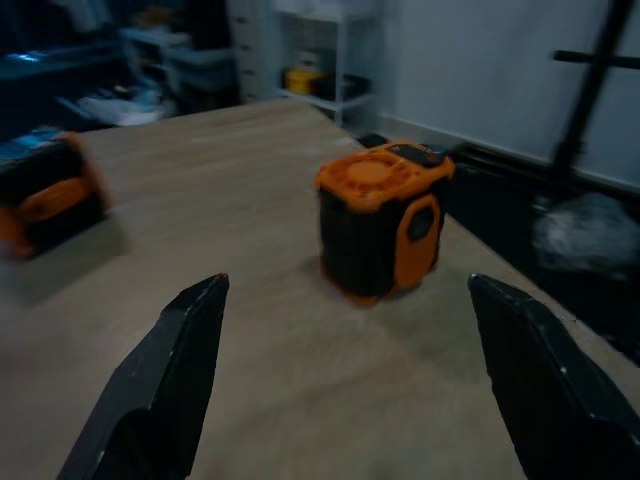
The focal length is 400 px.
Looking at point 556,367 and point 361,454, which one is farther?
point 361,454

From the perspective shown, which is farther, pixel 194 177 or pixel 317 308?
pixel 194 177

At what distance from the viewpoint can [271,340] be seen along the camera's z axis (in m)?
0.239

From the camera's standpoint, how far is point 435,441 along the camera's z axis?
187 mm

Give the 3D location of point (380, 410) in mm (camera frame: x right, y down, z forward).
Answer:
(30, 86, 200)

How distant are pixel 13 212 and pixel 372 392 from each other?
0.301m

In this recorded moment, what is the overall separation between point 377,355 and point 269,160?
0.285m

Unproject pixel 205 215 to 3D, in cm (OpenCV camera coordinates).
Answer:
(-10.4, -2.3, 36.0)

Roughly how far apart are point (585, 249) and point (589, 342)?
1137 mm

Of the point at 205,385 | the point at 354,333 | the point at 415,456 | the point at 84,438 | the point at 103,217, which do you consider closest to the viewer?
the point at 84,438

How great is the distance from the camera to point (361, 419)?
197 millimetres

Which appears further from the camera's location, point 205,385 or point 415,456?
point 415,456

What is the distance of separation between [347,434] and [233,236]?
190mm

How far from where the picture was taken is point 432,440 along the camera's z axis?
0.614ft

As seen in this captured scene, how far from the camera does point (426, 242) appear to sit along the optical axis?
246mm

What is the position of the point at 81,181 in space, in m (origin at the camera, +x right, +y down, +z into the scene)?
(-0.206, -0.052, 0.341)

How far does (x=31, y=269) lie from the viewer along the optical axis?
0.310 m

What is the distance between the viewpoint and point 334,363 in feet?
0.735

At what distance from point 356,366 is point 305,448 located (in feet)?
0.172

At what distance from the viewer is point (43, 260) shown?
319 mm

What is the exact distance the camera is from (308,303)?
263 mm

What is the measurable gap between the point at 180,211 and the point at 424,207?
0.770 ft

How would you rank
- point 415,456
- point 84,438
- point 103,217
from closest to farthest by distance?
point 84,438 → point 415,456 → point 103,217
